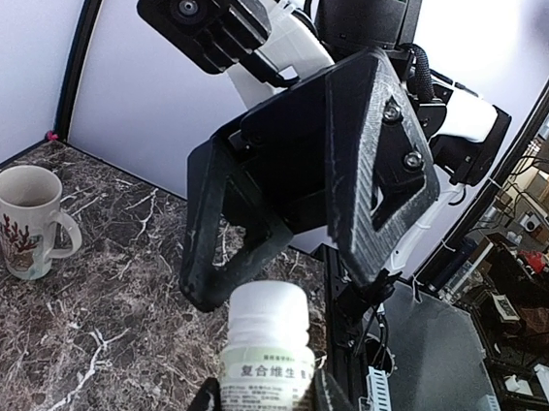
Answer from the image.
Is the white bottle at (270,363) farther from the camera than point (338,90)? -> No.
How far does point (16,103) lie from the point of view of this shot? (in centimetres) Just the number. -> 51.0
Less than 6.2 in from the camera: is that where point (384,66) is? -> Yes.
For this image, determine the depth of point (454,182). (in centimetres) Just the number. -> 44.0
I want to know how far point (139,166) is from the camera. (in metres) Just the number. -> 0.764
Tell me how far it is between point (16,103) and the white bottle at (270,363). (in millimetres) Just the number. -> 719
